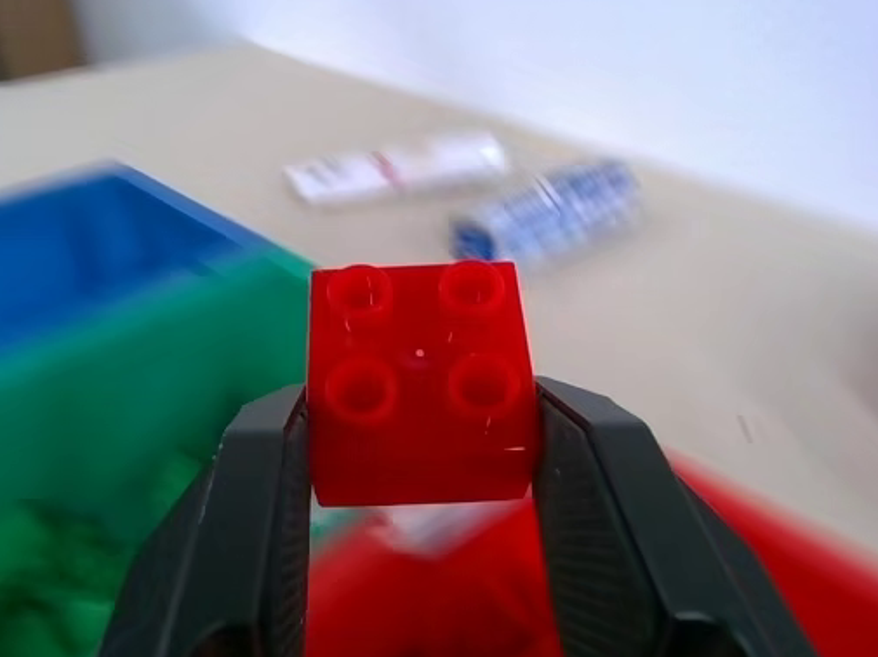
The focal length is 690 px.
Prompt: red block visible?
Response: Yes

